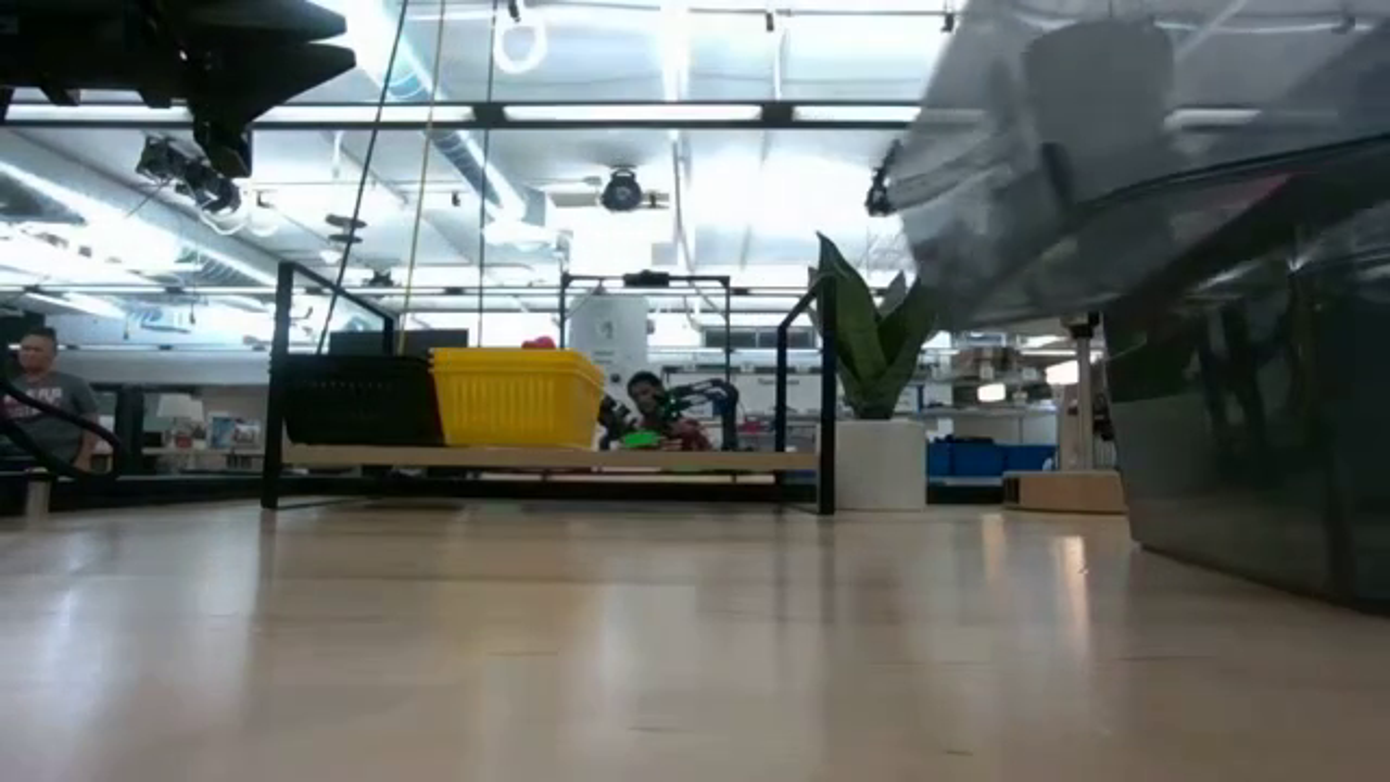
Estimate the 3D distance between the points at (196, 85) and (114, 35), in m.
0.05
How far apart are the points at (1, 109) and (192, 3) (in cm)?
17.2
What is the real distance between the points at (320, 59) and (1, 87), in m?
0.18
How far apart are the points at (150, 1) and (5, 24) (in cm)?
6.1
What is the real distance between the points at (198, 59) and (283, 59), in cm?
4.2
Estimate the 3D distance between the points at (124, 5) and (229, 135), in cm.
10.8
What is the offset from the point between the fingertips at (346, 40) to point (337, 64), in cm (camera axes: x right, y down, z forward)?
-0.9, 1.0, 0.7
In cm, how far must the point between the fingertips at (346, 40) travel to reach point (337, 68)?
1.7
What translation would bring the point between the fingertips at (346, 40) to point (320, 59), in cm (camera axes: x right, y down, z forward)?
-1.8, 0.8, 0.6
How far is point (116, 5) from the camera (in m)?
0.34
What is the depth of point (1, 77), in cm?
35.2
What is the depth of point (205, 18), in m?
0.35
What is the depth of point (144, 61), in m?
0.36
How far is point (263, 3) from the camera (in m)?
0.37
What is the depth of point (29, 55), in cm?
34.2
